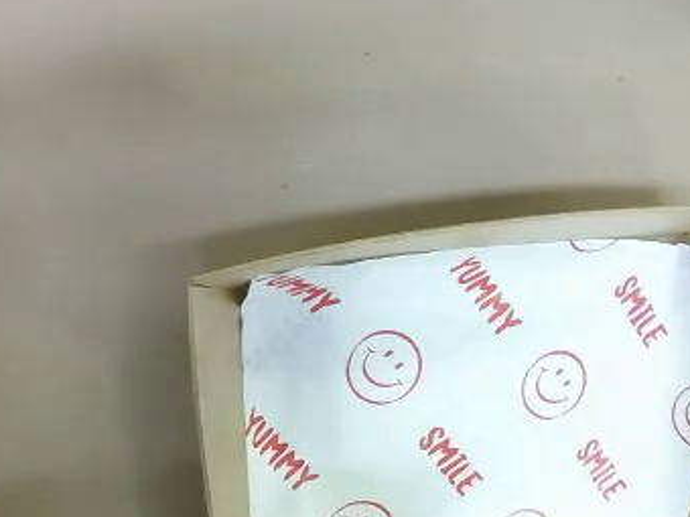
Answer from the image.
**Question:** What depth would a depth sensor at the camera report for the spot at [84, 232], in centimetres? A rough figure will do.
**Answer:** 15

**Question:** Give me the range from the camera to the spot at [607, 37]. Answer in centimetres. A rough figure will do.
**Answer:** 17

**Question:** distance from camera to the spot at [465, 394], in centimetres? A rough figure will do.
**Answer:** 18

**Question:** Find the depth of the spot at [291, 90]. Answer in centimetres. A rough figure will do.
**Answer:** 16

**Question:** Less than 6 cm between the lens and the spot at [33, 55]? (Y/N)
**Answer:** N.

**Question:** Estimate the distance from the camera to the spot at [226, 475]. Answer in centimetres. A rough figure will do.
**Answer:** 16

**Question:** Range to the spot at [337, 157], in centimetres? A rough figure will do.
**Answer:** 16

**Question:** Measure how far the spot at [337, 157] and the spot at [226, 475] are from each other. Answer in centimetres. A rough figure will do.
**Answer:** 8

